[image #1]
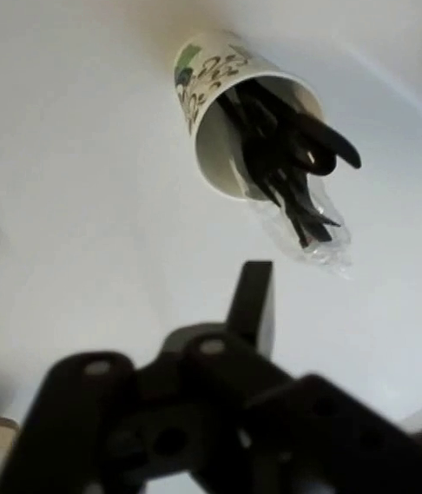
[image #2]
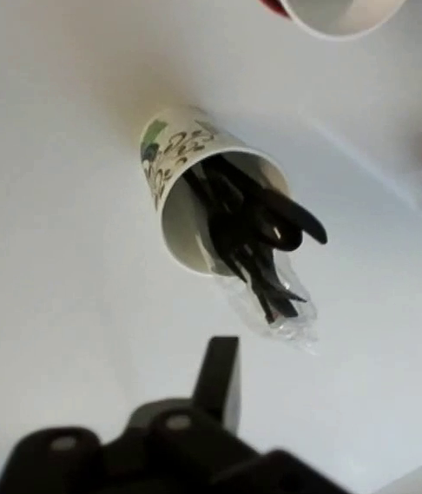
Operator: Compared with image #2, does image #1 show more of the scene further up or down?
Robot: down
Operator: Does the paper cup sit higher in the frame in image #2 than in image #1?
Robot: no
